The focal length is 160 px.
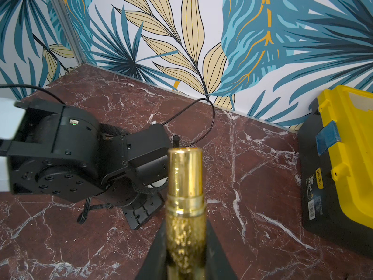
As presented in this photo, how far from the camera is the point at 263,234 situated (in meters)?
0.362

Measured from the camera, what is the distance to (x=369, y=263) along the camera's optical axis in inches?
13.60

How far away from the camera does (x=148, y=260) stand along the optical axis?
66 mm

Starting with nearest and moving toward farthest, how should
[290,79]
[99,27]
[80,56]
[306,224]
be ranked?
[306,224] → [290,79] → [99,27] → [80,56]

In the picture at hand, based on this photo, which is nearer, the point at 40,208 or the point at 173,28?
the point at 40,208

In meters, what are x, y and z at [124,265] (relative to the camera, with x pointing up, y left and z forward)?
(-0.228, 0.121, 0.308)

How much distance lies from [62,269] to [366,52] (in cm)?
82.2

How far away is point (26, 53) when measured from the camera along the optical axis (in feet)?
1.945

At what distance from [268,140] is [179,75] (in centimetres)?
40.8

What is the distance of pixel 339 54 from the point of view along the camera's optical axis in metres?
0.422

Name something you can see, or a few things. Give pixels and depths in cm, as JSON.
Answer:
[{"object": "gold lipstick", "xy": [184, 174], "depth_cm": 7.1}, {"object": "yellow toolbox", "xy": [356, 155], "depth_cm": 29.5}]

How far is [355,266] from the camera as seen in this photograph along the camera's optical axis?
0.340 metres

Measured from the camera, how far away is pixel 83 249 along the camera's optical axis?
0.317 metres

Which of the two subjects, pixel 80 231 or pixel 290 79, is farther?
pixel 290 79

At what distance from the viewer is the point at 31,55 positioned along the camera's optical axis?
0.609m

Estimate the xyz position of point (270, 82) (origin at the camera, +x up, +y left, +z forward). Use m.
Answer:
(0.182, -0.281, 0.531)

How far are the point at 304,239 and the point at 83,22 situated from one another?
101.3 centimetres

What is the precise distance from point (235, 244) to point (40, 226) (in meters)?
0.421
